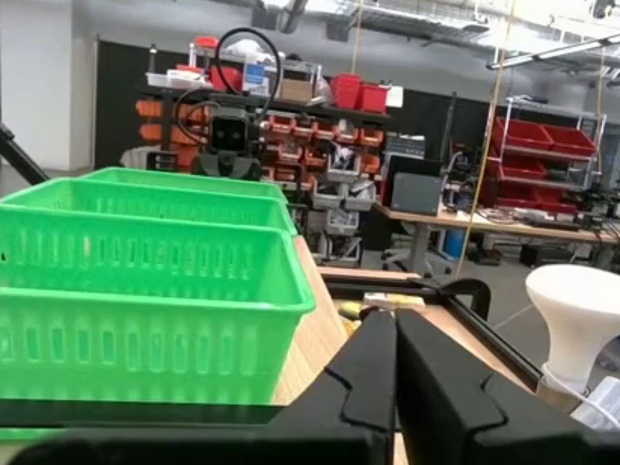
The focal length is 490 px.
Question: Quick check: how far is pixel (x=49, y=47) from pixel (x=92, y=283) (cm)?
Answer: It comes to 528.8 cm.

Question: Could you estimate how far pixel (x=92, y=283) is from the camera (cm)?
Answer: Approximately 25.1 cm.

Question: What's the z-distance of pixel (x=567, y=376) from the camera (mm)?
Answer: Roughly 368 mm.

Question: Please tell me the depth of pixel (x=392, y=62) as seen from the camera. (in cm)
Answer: 462.1 cm.

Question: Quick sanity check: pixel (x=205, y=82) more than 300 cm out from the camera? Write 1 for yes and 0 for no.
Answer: 0

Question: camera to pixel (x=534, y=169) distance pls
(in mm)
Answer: Estimated at 4026 mm.

